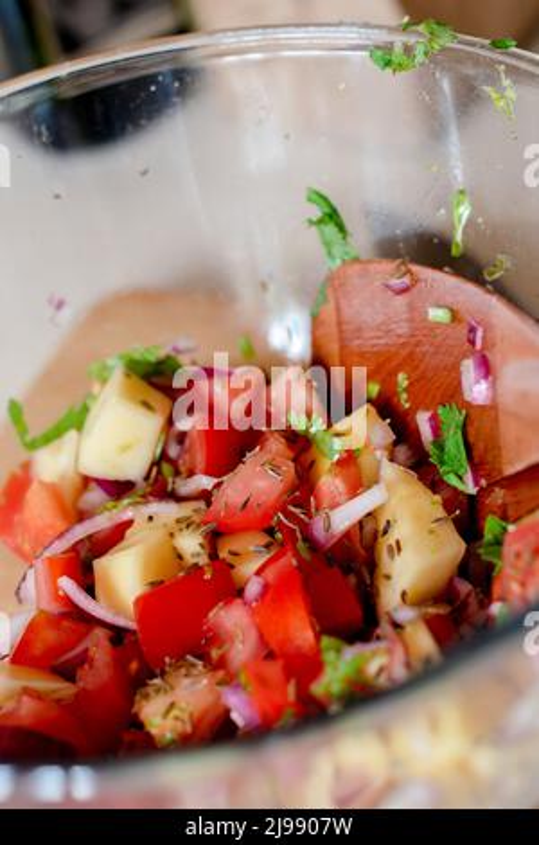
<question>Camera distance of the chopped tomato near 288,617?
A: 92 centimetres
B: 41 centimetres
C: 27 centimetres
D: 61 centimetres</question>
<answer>C</answer>
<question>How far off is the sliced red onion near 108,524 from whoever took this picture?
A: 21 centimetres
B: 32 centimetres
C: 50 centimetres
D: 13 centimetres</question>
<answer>B</answer>
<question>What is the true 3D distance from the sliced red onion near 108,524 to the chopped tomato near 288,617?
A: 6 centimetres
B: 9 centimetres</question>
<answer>A</answer>
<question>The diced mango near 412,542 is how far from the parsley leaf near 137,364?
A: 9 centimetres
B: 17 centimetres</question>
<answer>A</answer>
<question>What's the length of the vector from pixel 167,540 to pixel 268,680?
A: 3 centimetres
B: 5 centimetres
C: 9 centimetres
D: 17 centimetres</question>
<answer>B</answer>
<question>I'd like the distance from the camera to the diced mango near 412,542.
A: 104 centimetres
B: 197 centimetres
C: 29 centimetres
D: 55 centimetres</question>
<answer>C</answer>
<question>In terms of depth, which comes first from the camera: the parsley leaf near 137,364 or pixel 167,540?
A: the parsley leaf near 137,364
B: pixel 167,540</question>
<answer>B</answer>
